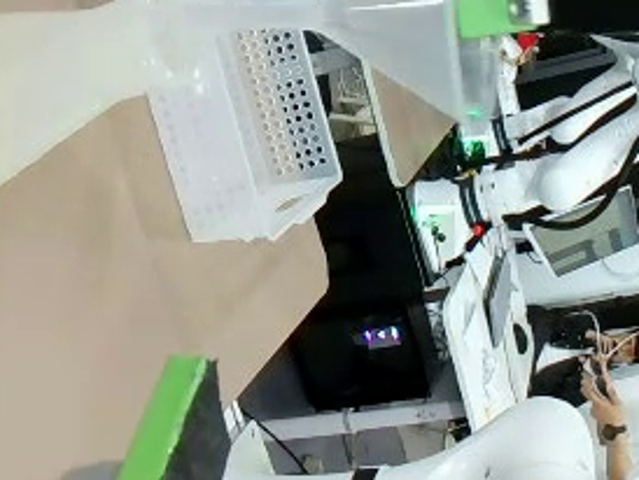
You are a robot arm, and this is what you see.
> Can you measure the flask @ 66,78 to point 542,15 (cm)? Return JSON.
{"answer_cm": 21}
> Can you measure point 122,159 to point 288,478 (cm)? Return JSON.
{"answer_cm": 41}
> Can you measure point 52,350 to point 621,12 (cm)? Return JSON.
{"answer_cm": 38}
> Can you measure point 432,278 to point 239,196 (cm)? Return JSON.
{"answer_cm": 134}
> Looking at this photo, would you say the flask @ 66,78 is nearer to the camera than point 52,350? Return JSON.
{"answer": true}
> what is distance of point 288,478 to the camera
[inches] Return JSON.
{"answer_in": 34}
